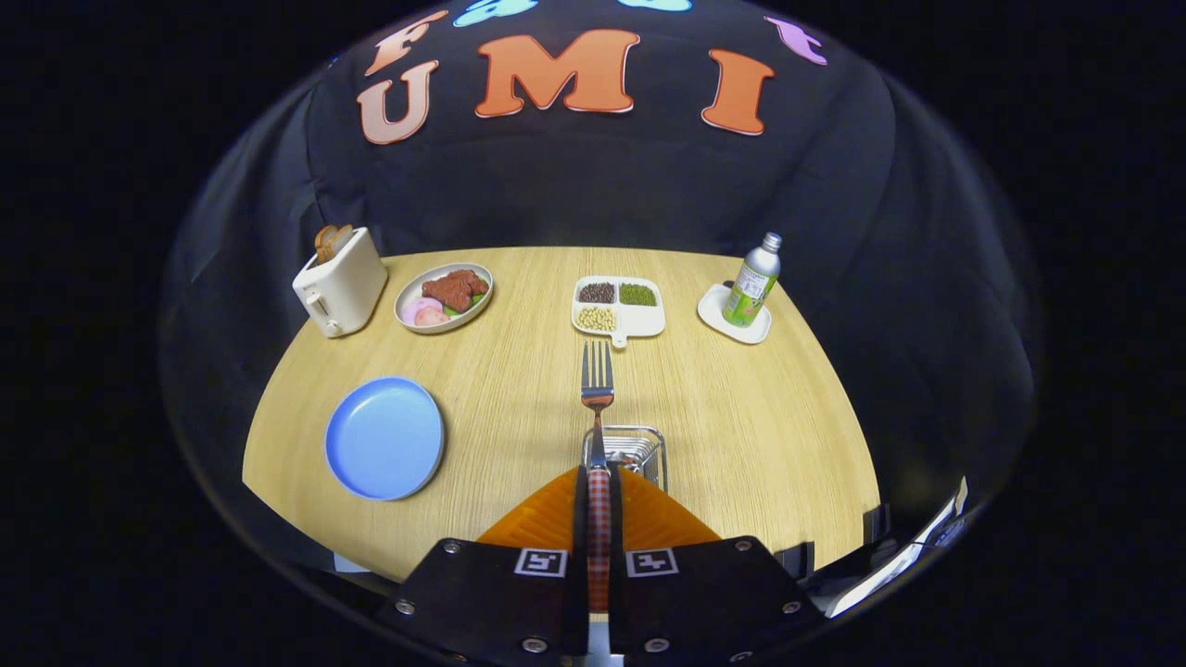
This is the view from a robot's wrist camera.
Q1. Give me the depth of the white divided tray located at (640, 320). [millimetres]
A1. Roughly 492 millimetres.

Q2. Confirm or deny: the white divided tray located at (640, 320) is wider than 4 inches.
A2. Yes.

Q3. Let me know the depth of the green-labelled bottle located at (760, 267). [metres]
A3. Roughly 0.393 metres.

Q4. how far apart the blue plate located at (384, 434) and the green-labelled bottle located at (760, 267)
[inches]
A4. Roughly 23.8 inches.

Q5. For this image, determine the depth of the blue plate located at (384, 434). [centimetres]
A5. Roughly 32.4 centimetres.

